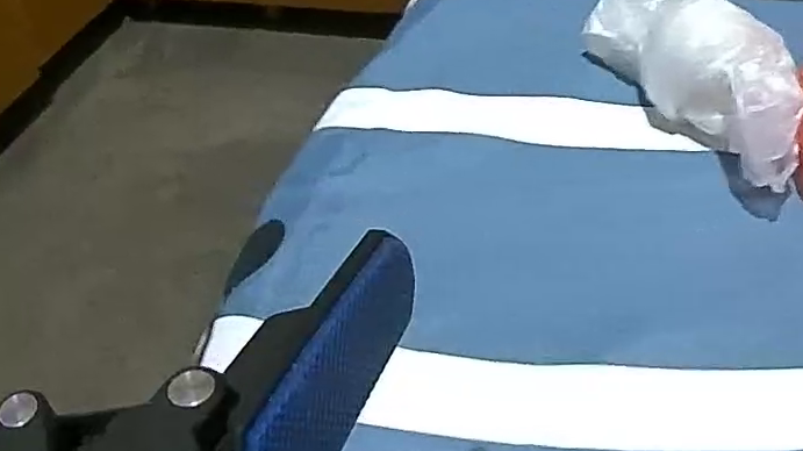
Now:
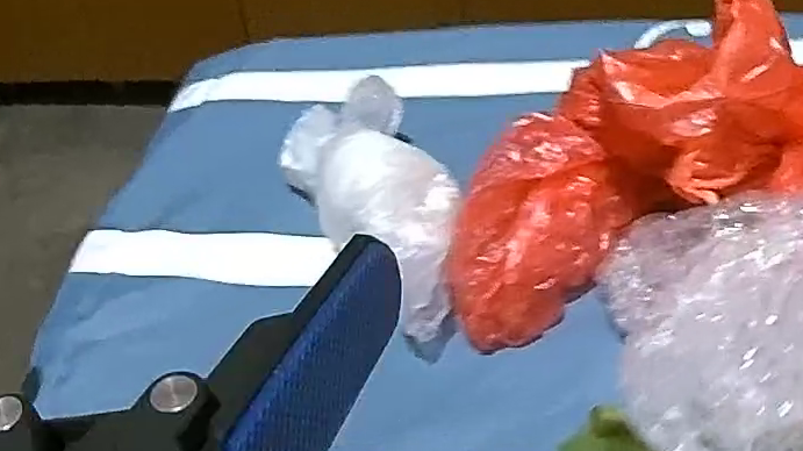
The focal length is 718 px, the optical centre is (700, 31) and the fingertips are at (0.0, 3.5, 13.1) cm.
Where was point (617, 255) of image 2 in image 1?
out of view
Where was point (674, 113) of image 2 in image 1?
out of view
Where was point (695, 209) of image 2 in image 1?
out of view
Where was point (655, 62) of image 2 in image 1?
out of view
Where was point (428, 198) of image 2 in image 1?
[783, 56]
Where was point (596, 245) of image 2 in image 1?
out of view
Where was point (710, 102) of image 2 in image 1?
out of view
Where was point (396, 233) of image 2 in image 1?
[764, 80]
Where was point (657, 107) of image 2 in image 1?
out of view
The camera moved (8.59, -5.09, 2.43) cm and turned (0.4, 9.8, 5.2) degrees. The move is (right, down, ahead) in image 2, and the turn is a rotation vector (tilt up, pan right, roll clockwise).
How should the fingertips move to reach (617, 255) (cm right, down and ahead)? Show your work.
Match in image 1: out of view, so can't triangulate
Depth ≈ 25.6 cm
Right of the camera ≈ -3.1 cm
Down from the camera ≈ 8.3 cm
Offset = (right, down, depth) - fingertips = (-3.1, 8.3, 25.6) - (0.0, 3.5, 13.1) = (-3.1, 4.8, 12.5) cm
Is that point where the fingertips would close? no
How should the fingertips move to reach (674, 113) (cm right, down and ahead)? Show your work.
Match in image 1: out of view, so can't triangulate
Depth ≈ 23.2 cm
Right of the camera = (x - centre x) × depth / focal length = (674 - 700) × 23.2 / 718 = -0.8 cm
Down from the camera = (y - centre y) × depth / focal length = (113 - 31) × 23.2 / 718 = 2.6 cm
Offset = (right, down, depth) - fingertips = (-0.8, 2.6, 23.2) - (0.0, 3.5, 13.1) = (-0.8, -0.9, 10.1) cm
Is that point where the fingertips would close? no
